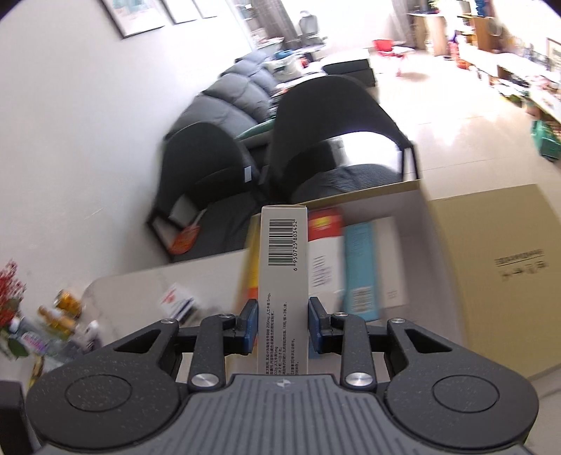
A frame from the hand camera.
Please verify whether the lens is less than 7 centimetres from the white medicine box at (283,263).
no
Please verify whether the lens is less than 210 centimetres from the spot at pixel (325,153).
yes
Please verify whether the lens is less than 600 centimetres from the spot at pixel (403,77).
yes
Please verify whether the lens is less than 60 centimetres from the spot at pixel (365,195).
yes
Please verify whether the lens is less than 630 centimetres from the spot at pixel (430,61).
yes
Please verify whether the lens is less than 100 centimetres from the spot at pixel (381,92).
no
